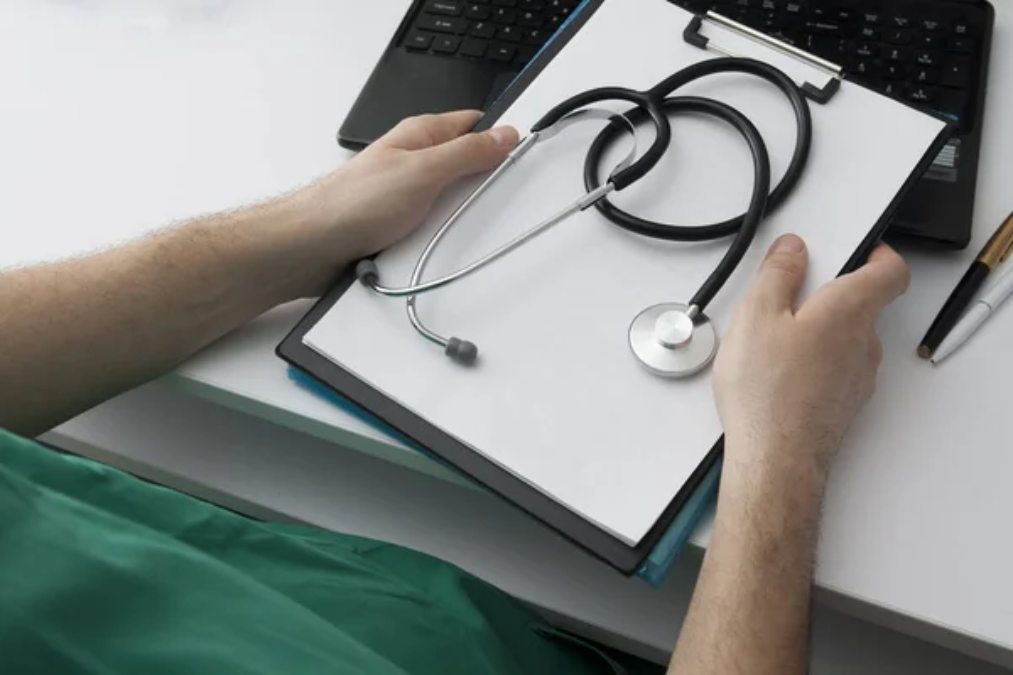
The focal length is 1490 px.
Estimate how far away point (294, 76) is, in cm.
109.4
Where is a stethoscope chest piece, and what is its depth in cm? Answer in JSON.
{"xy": [672, 340], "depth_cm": 86.3}
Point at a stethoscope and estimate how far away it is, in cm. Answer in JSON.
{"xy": [664, 321], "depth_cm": 87.1}
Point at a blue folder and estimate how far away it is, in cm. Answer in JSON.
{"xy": [657, 554], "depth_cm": 82.1}
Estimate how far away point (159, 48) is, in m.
1.133
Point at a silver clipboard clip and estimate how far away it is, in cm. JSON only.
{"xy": [772, 44], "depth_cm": 96.3}
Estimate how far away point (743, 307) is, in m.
0.866
